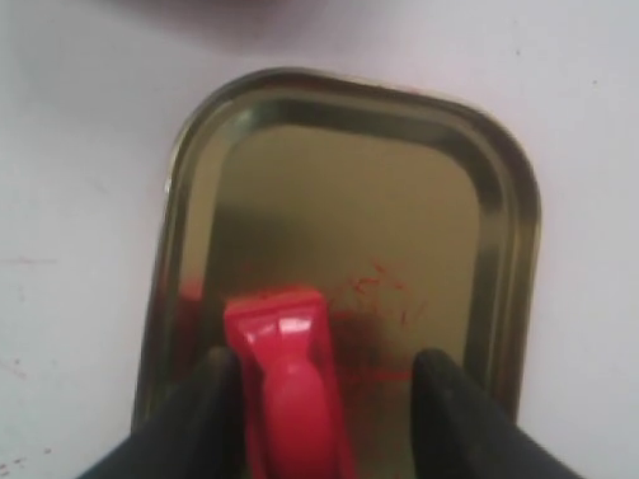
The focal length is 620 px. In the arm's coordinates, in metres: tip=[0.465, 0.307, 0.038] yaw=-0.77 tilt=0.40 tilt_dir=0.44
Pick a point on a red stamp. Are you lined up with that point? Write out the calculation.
Red stamp: pixel (289, 422)
Where the gripper would land: (330, 427)
Gap right in the picture ~ -0.009 m
Gap up in the picture ~ 0.005 m
Picture right, in the arm's axes = (cos(yaw), sin(yaw)) = (cos(-0.77), sin(-0.77)) = (0.718, -0.696)
Picture up, in the arm's axes = (-sin(yaw), cos(yaw)) = (0.696, 0.718)
Move = gap right * picture right + gap up * picture up = -0.009 * (0.718, -0.696) + 0.005 * (0.696, 0.718) = (-0.003, 0.010) m
New position = tip + move = (0.465, 0.307) + (-0.003, 0.010) = (0.462, 0.317) m
Distance to move = sqrt((-0.003)**2 + 0.010**2) = 0.010 m
Lined up (within 0.02 m)? 0.010 < 0.02, so yes
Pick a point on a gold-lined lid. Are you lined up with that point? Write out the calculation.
Gold-lined lid: pixel (356, 114)
Where the gripper would land: (330, 427)
Gap right in the picture ~ 0.009 m
Gap up in the picture ~ 0.066 m
Picture right, in the arm's axes = (cos(yaw), sin(yaw)) = (cos(-0.77), sin(-0.77)) = (0.718, -0.696)
Picture up, in the arm's axes = (-sin(yaw), cos(yaw)) = (0.696, 0.718)
Move = gap right * picture right + gap up * picture up = 0.009 * (0.718, -0.696) + 0.066 * (0.696, 0.718) = (0.052, 0.041) m
New position = tip + move = (0.465, 0.307) + (0.052, 0.041) = (0.517, 0.348) m
Distance to move = sqrt(0.052**2 + 0.041**2) = 0.066 m
Lined up (within 0.02 m)? 0.066 >= 0.02, so no
